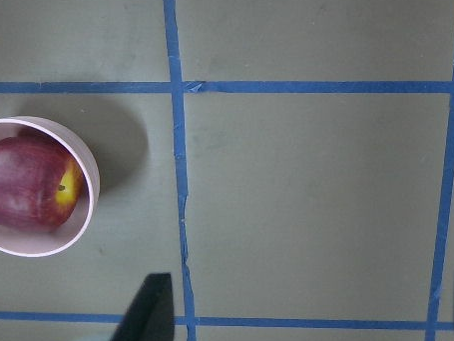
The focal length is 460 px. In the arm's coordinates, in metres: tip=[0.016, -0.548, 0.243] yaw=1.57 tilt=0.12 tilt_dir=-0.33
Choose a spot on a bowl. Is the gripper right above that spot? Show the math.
Bowl: pixel (9, 240)
Going straight down, the gripper lands at: (302, 121)
Offset right in the image ~ -0.248 m
Offset up in the image ~ -0.089 m
Image right, in the arm's axes = (cos(yaw), sin(yaw)) = (cos(1.57), sin(1.57)) = (0.001, 1.000)
Image up, in the arm's axes = (-sin(yaw), cos(yaw)) = (-1.000, 0.001)
Move = offset right * image right + offset up * image up = -0.248 * (0.001, 1.000) + (-0.089) * (-1.000, 0.001) = (0.089, -0.248) m
Target = tip + move = (0.016, -0.548) + (0.089, -0.248) = (0.105, -0.796) m
Length of the move = sqrt(0.089**2 + (-0.248)**2) = 0.263 m
Lined up (within 0.02 m)? 0.263 >= 0.02, so no
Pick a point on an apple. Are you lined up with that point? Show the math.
Apple: pixel (27, 182)
Going straight down, the gripper lands at: (302, 121)
Offset right in the image ~ -0.213 m
Offset up in the image ~ -0.031 m
Image right, in the arm's axes = (cos(yaw), sin(yaw)) = (cos(1.57), sin(1.57)) = (0.001, 1.000)
Image up, in the arm's axes = (-sin(yaw), cos(yaw)) = (-1.000, 0.001)
Move = offset right * image right + offset up * image up = -0.213 * (0.001, 1.000) + (-0.031) * (-1.000, 0.001) = (0.031, -0.213) m
Target = tip + move = (0.016, -0.548) + (0.031, -0.213) = (0.047, -0.761) m
Length of the move = sqrt(0.031**2 + (-0.213)**2) = 0.215 m
Lined up (within 0.02 m)? 0.215 >= 0.02, so no
